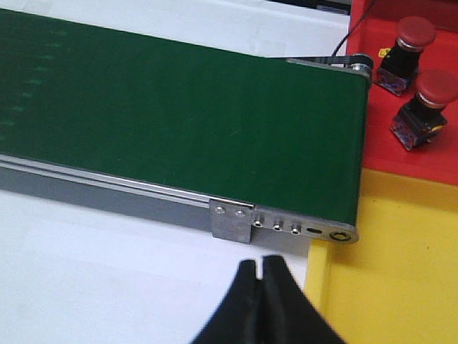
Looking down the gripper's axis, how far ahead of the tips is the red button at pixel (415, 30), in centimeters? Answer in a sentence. The approach-axis offset between the TCP and the red button at pixel (415, 30) is 33.8 cm.
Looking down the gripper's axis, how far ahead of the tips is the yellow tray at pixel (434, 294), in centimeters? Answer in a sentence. The approach-axis offset between the TCP and the yellow tray at pixel (434, 294) is 20.7 cm.
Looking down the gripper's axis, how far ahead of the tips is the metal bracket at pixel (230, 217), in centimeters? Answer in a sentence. The approach-axis offset between the TCP and the metal bracket at pixel (230, 217) is 20.4 cm.
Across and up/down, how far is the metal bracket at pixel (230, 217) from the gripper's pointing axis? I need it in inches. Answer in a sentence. To center the metal bracket at pixel (230, 217) on the tool axis, the gripper moves 1.0 in left and 3.1 in down.
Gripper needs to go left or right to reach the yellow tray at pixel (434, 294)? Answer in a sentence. To line up with the yellow tray at pixel (434, 294), the gripper must shift right.
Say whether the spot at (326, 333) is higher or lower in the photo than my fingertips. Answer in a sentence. In the photo, the spot at (326, 333) appears lower than the fingertips.
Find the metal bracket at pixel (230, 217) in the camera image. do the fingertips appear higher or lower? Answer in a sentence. The fingertips are lower in the camera image.
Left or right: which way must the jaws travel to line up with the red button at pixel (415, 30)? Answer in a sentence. From the hand's current position, the red button at pixel (415, 30) is to the right.
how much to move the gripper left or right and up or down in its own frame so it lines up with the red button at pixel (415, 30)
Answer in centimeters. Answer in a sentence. Aligning the claw with the red button at pixel (415, 30) in the tool frame takes 14.4 cm right and 5.4 cm up.
